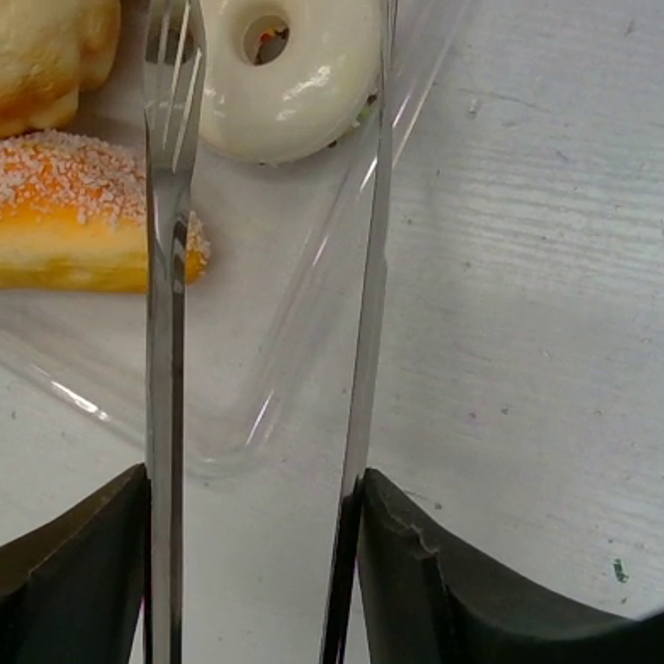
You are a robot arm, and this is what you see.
For the white doughnut at (x=287, y=107) to have a smaller x coordinate than the sugared bun at (x=41, y=209), which way must the x-axis increase across the image: right or left?
left
Turning the picture a quarter turn clockwise, is the white doughnut at (x=287, y=107) then below or above the sugared bun at (x=41, y=209)?
below
If objects in the photo were listed from top to bottom, which of the sugared bun at (x=41, y=209) or the white doughnut at (x=287, y=107) would come later?
the sugared bun
